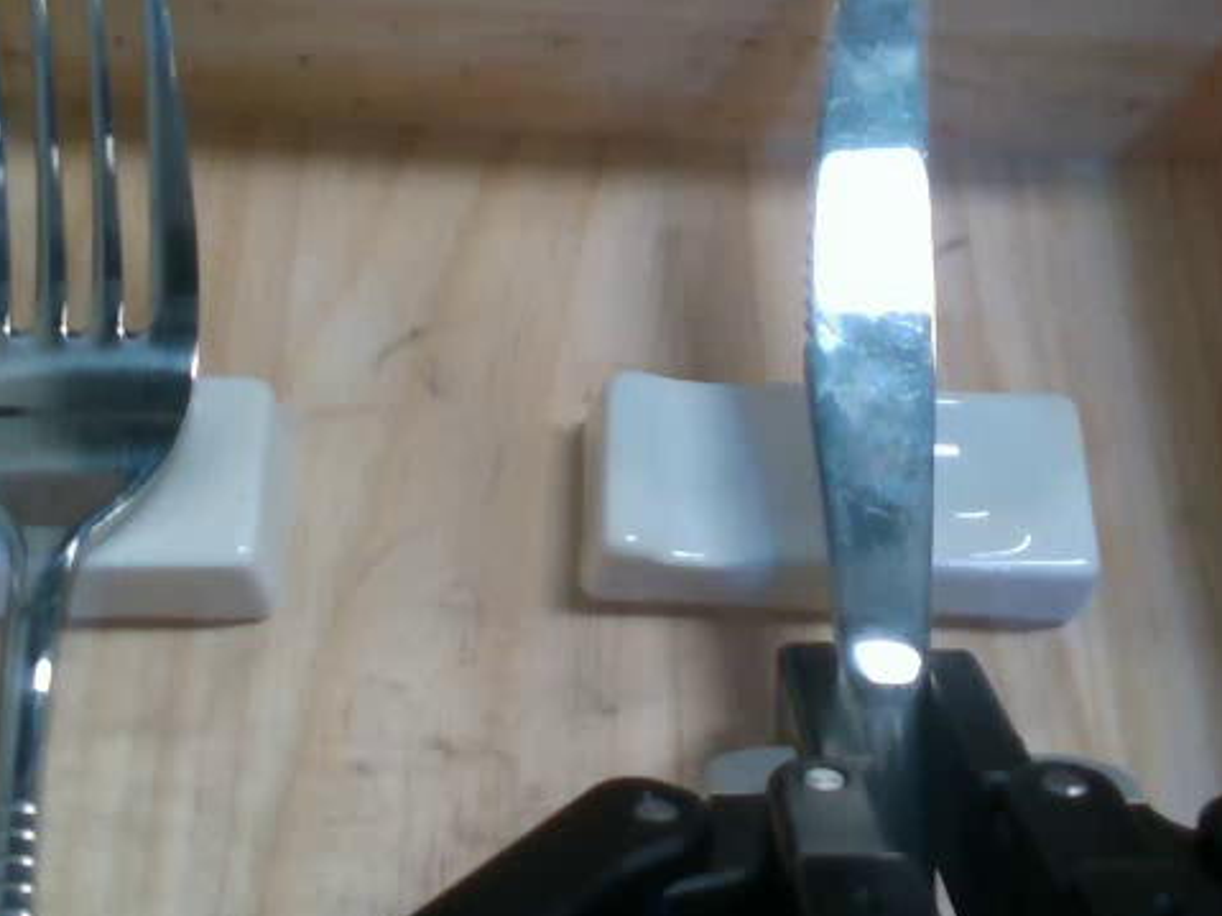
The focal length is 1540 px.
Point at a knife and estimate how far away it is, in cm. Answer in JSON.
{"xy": [871, 345], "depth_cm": 19.0}
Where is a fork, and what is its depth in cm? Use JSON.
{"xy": [67, 414], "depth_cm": 21.0}
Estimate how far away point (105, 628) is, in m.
0.222
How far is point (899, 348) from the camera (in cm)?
19.0
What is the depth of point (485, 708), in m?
0.222
